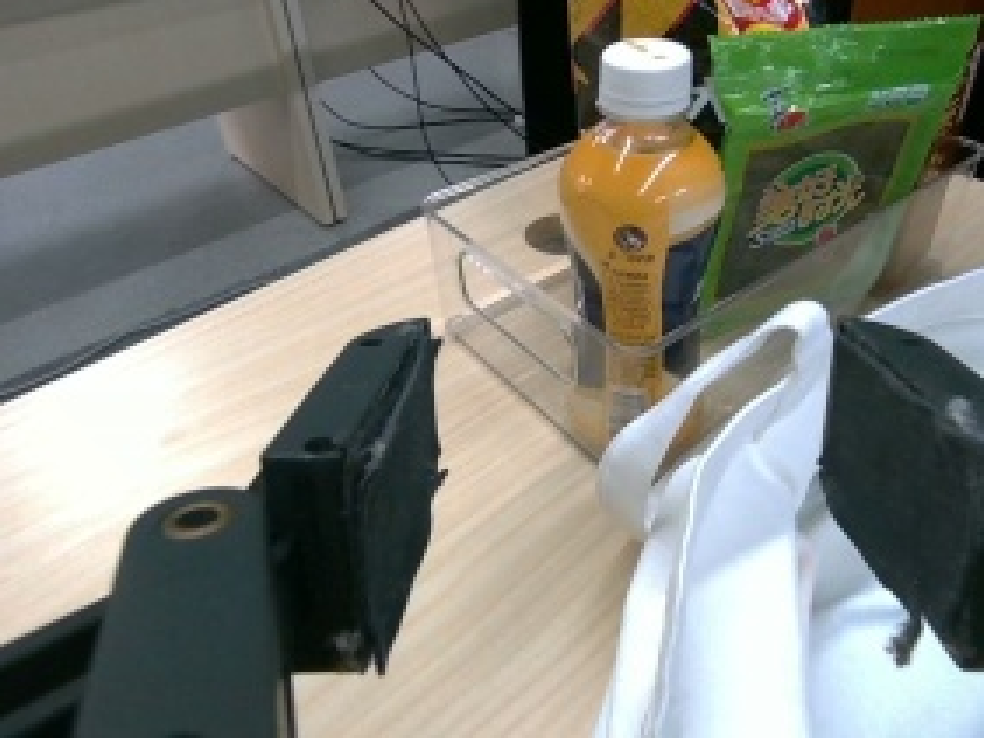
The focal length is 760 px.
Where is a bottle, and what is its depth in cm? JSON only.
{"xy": [639, 169], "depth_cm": 25.0}
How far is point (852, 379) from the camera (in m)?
0.092
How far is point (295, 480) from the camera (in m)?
0.067
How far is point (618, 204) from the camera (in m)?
0.253
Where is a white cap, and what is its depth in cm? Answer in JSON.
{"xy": [646, 75], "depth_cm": 23.7}
